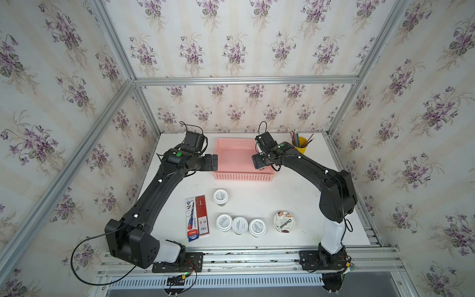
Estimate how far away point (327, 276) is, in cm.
72.2
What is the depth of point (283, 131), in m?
1.268
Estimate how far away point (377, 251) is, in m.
0.794
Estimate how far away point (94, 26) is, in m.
0.724
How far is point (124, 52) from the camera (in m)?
0.851
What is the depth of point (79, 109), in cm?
65.7
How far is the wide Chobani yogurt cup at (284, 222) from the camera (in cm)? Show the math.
Endpoints: (273, 222), (295, 222)
Physical size ≈ 10.3 cm
Apparent size = 295 - 273 = 22 px
Focal length ≈ 180 px
Distance = focal length × physical size / apparent size = 180 × 10.3 / 22 = 84.3 cm
